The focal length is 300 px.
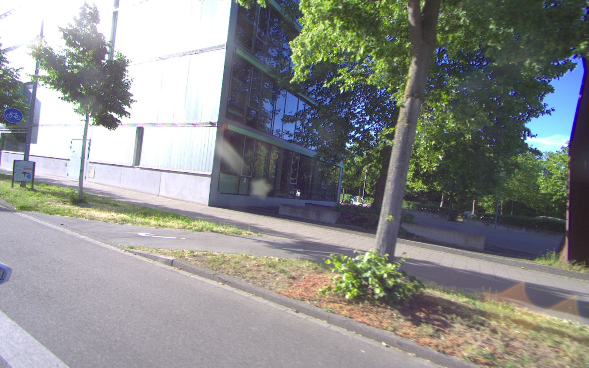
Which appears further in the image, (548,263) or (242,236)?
(548,263)

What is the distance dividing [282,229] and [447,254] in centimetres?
511

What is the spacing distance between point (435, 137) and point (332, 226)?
16.5ft

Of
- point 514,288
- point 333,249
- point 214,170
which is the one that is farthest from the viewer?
point 214,170

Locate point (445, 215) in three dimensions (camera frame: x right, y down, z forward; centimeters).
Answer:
(1542, 227, 3120)

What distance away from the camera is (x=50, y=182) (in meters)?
17.3

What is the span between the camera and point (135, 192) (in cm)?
1697

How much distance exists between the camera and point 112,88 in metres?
9.99

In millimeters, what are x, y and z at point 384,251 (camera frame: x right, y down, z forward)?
(1322, 853, 4510)

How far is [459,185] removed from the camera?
98.0 ft

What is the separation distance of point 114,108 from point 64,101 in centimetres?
133

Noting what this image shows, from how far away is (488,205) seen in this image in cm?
6189

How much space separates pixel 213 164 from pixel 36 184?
926 cm

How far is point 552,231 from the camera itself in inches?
939

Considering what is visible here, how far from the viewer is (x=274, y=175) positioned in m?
19.4

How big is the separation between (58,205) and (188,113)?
7399 mm

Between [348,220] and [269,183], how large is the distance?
693 cm

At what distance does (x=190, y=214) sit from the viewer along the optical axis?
1121cm

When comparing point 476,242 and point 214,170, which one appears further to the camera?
point 214,170

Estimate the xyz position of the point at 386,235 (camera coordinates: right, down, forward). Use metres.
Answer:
(1.36, 0.62, 4.52)

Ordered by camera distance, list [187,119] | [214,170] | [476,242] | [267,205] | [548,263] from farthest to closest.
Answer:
[267,205] > [187,119] > [214,170] > [476,242] > [548,263]

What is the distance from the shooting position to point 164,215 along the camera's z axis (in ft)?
33.6
